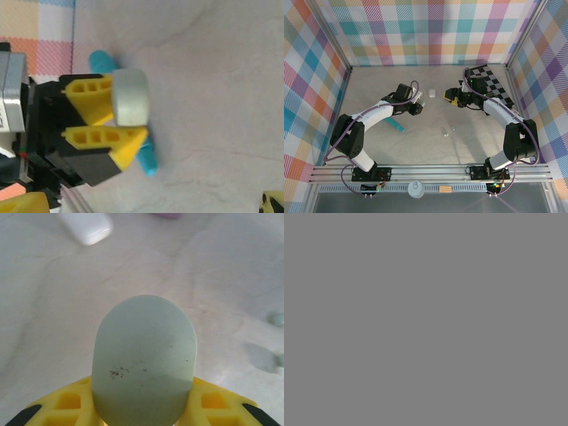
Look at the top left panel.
how far is it the case at (129, 95) to the spot at (187, 133)
[A] 27 cm [B] 85 cm [C] 48 cm [D] 15 cm
D

Is distance camera to the spot at (187, 133) smaller than 78 cm?
[A] No [B] Yes
B

What's the distance to the spot at (241, 69) from the camera position?
[A] 17 cm [B] 28 cm [C] 47 cm
B

